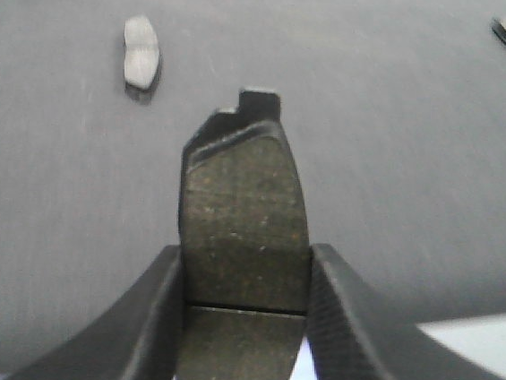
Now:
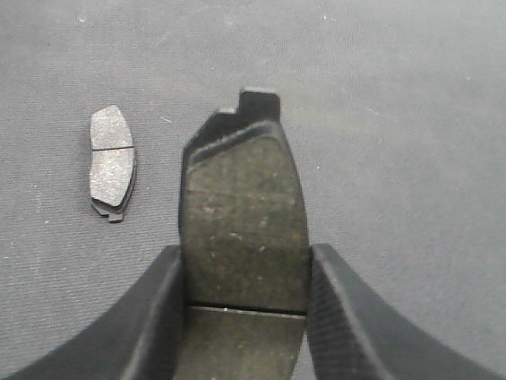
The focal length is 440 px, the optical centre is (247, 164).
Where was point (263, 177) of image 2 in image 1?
moved
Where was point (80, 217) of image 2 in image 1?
[116, 97]
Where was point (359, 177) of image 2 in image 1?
[348, 84]
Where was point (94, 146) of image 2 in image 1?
[127, 44]
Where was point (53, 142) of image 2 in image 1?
[93, 43]
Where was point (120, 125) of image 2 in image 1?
[148, 30]
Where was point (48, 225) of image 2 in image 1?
[91, 102]
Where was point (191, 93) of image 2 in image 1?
[207, 14]
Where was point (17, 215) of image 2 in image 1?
[66, 92]
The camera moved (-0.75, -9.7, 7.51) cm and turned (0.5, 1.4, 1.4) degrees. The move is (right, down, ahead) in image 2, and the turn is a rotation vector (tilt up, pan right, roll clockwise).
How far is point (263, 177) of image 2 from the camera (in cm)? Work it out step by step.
In image 1: it moved, so can't triangulate
Depth ≈ 11.5 cm
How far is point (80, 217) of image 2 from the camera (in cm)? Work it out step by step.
In image 1: (116, 97)
Lens distortion: small
With the camera's turn undone = (116, 97) rotated by (-0.5, -1.4, -1.4) degrees = (103, 104)
Shift in y = 104 - 217 = -113 px
Pixels from centre = 104 - 164 = -60 px
Depth = (focal length * move down - pixels from centre * move ahead) / shift = (440 * (-9.7) - (-60) * 7.51) / (-113) = (-4268 - (-450.6)) / (-113) = -3817.4 / (-113) = 33.8 cm
